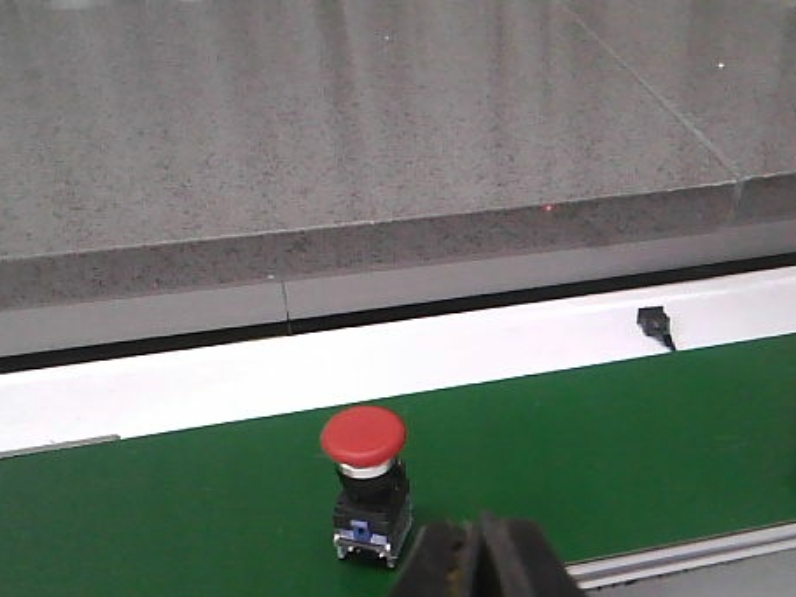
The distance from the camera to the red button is 0.38 m.
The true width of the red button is 0.04 m.
